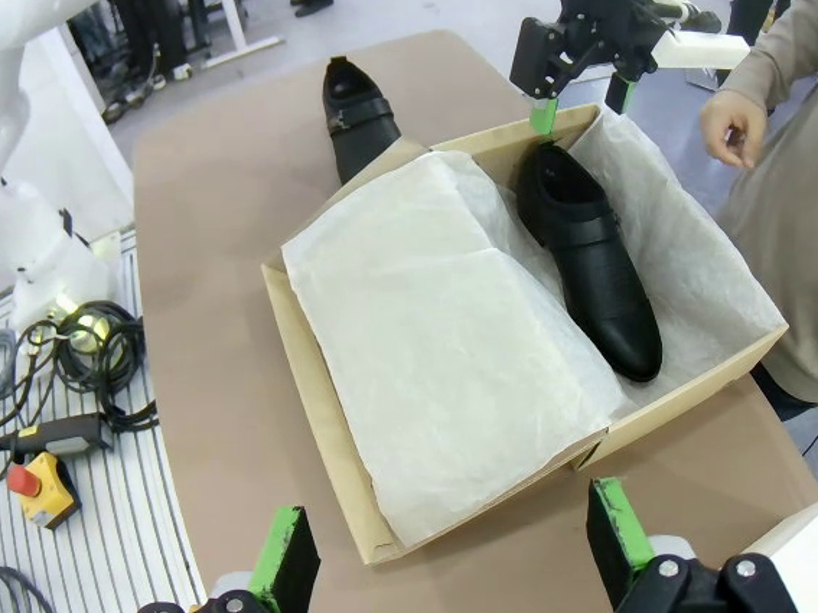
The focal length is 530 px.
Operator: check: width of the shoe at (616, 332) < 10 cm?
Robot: Yes
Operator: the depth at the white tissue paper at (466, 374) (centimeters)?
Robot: 36.8 cm
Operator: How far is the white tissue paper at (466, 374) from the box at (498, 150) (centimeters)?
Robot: 23.0 cm
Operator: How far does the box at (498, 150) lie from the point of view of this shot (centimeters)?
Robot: 47.5 cm
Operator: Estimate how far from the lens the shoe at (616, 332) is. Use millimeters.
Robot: 445 mm
